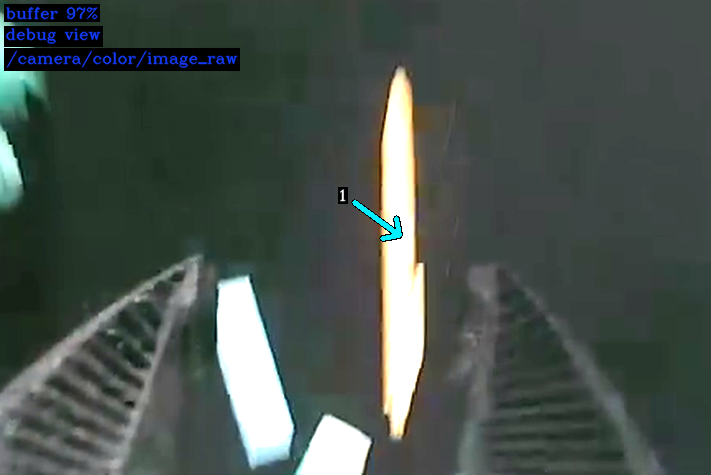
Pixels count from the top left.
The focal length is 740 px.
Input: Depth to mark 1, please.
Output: Looks like 0.316 m.
